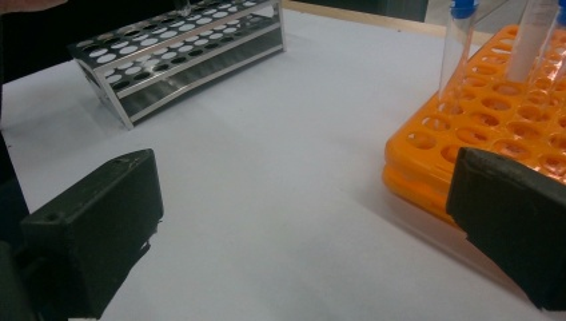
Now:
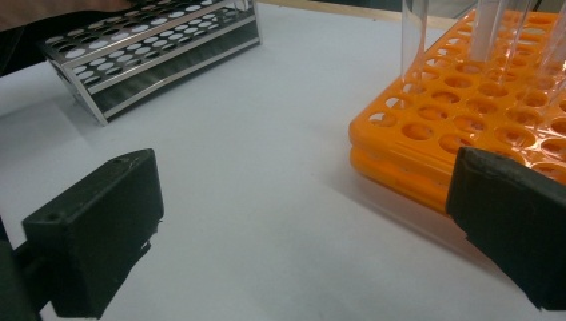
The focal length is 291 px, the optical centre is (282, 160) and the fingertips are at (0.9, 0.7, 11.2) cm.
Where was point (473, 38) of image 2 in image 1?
[511, 57]
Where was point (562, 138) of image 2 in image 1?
out of view
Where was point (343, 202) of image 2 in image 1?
[375, 221]
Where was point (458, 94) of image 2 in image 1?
[497, 116]
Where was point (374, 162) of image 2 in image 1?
[408, 182]
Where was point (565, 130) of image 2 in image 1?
out of view
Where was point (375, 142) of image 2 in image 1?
[413, 163]
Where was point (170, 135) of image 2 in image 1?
[195, 142]
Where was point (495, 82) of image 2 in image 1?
[536, 105]
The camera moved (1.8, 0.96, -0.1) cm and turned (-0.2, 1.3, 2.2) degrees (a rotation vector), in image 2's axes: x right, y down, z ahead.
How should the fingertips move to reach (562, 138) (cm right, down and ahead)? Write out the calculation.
In image 1: out of view, so can't triangulate
Estimated depth ≈ 15.4 cm
Right of the camera ≈ 15.0 cm
Down from the camera ≈ -1.2 cm
From the fingertips = (right, down, depth) - fingertips = (15.0, -1.2, 15.4) - (0.9, 0.7, 11.2) = (14.1, -1.9, 4.2) cm
Between the fingers? no
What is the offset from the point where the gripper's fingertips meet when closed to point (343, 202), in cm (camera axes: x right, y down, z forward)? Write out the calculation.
In image 1: (375, 221)
Lens distortion: small
Without the rotation = (375, 221) rotated by (0.2, -1.3, -2.2) degrees = (370, 216)
Parallax in x = 370 - 343 = 27 px
Pixels from centre = 370 - 282 = 88 px
Depth = (focal length × move right - pixels from centre × move ahead) / parallax = (291 × 1.8 - 88 × (-0.1)) / 27 = (523.8 - (-8.8)) / 27 = 532.6 / 27 = 19.7 cm
Right of the camera = (x - centre x) × depth / focal length = (343 - 282) × 19.7 / 291 = 4.1 cm
Down from the camera = (y - centre y) × depth / focal length = (202 - 160) × 19.7 / 291 = 2.8 cm
From the fingertips = (right, down, depth) - fingertips = (4.1, 2.8, 19.7) - (0.9, 0.7, 11.2) = (3.2, 2.1, 8.5) cm
Between the fingers? no
